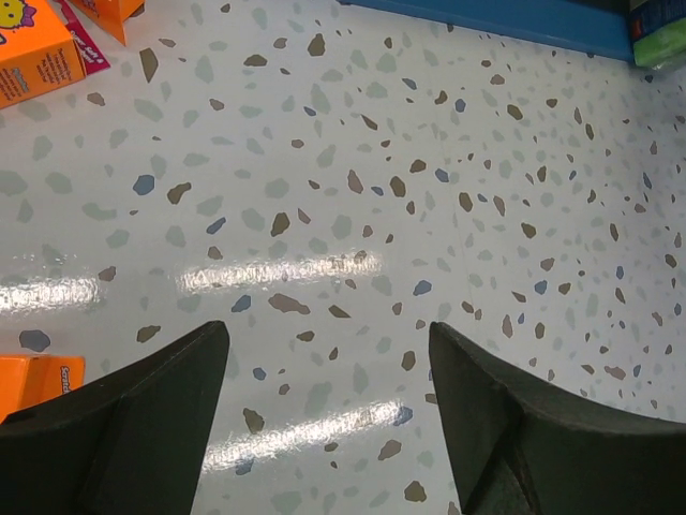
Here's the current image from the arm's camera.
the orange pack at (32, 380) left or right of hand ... left
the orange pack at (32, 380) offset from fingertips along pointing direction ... 0.015 meters
